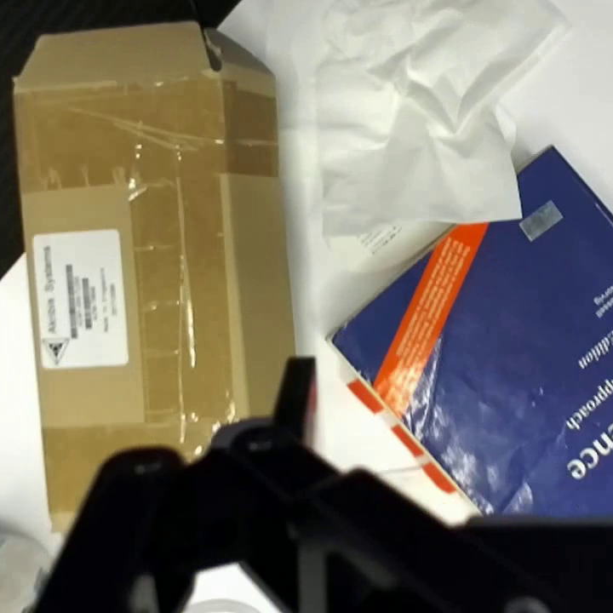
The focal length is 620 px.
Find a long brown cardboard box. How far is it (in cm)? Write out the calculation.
Pixel: (146, 111)
Edges: (31, 284), (286, 261)
Span in the image = sqrt((286 - 31)**2 + (284 - 261)**2) = 256 px
Actual span ~ 13.9 cm
Depth = focal length * actual span / span in the image = 620 * 13.9 / 256 = 33.7 cm
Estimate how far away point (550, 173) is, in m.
0.383
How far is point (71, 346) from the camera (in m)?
0.341
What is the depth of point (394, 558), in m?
0.080
